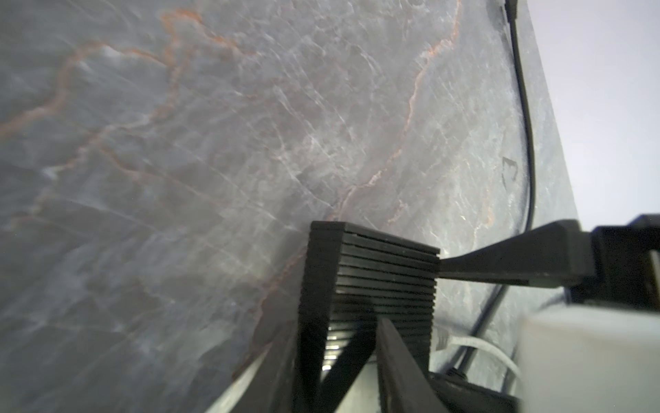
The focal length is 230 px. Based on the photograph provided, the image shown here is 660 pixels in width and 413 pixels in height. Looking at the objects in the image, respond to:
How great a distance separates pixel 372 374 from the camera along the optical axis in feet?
0.222

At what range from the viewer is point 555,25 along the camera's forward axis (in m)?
0.366

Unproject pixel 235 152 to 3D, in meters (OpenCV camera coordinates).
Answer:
(-0.041, -0.020, 0.097)

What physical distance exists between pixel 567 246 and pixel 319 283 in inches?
3.83

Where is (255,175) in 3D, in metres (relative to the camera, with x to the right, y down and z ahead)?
(-0.034, -0.011, 0.101)

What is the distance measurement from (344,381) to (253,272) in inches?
2.04

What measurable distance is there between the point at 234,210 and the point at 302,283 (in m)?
0.041

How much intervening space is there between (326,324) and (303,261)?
3.2 centimetres

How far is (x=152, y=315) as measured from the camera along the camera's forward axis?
78 mm

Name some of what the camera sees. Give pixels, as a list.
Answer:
- switch [364, 395]

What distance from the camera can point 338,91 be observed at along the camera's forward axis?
0.129 meters

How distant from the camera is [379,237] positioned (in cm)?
9.9

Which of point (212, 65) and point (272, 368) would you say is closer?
point (272, 368)

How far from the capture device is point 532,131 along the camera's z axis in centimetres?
31.6

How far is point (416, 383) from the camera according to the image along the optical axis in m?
0.063

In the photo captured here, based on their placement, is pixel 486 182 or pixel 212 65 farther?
pixel 486 182

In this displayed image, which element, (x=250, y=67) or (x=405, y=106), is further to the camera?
(x=405, y=106)

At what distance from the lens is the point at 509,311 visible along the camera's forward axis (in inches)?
9.09
